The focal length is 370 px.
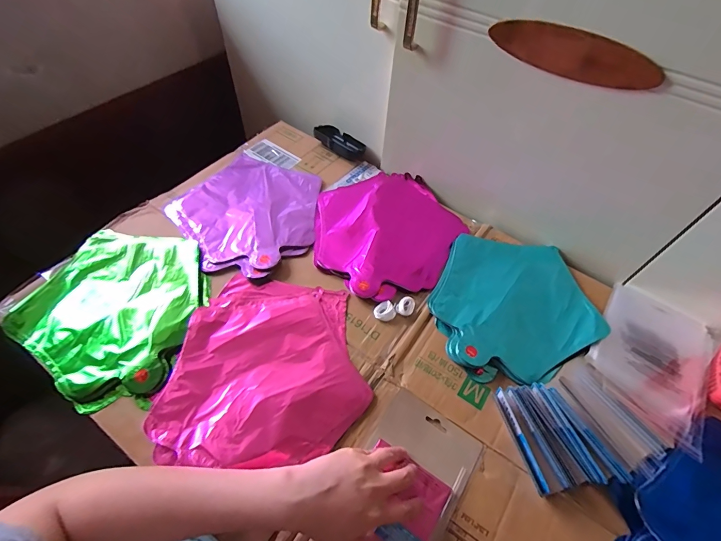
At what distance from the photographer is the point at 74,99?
34.12 inches

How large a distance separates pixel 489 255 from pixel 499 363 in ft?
0.602

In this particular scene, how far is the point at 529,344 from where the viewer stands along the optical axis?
0.514 metres

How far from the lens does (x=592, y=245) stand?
0.619 metres

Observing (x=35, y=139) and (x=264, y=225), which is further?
(x=35, y=139)

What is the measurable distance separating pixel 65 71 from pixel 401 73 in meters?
0.721

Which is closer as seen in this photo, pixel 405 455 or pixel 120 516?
pixel 120 516

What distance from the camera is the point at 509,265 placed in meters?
0.591

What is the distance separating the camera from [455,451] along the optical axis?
1.432ft

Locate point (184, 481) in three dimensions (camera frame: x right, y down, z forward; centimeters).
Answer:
(-15.8, 19.0, 33.7)

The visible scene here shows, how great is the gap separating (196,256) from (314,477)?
1.183ft

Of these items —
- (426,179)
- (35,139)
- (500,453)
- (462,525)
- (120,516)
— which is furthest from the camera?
(35,139)

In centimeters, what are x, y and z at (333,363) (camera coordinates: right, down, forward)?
(-3.5, 11.8, 47.9)

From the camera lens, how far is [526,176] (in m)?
0.633

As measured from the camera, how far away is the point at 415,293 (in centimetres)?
55.5

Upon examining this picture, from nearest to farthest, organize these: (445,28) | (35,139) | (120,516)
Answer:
(120,516), (445,28), (35,139)

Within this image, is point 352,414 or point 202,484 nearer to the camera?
point 202,484

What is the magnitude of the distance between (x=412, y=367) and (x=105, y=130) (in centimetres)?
87.3

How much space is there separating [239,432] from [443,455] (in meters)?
0.235

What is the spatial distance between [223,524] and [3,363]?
3.716 ft

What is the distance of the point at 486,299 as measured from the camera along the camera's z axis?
1.799ft

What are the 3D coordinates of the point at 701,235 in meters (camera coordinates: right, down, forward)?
(0.493, -0.051, 0.541)

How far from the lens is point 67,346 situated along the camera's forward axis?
0.483 metres
